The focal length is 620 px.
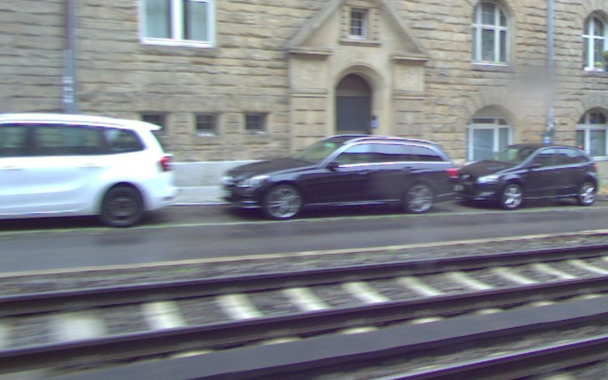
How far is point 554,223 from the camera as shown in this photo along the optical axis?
10455 mm

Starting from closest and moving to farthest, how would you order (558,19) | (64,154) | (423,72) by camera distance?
(64,154) → (423,72) → (558,19)

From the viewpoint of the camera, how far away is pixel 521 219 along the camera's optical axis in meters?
11.2

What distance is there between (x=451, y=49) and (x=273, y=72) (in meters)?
5.57

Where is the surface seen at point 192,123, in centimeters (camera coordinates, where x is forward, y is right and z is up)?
(1601, -269, 159)

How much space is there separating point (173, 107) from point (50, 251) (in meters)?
5.93

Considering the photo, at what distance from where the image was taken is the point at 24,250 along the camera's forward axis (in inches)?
394

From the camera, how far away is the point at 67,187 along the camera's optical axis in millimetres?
10170

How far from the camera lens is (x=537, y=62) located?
19.2m

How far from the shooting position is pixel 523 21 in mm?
18740

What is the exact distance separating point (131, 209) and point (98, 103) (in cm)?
510

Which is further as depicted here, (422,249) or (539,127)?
(539,127)

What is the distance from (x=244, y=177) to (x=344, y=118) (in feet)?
22.0

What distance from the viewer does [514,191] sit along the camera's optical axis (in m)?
13.5

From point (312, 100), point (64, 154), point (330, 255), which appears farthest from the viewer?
point (312, 100)

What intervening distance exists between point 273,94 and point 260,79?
49 cm

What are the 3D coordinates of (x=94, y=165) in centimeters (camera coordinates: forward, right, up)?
(1024, -314, 39)

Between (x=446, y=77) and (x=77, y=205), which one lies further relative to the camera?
(x=446, y=77)

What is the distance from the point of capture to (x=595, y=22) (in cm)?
2088

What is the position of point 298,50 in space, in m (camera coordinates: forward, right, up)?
(16.01, -0.12, 3.41)

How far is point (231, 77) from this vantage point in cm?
1571

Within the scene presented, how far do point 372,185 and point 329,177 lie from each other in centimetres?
102
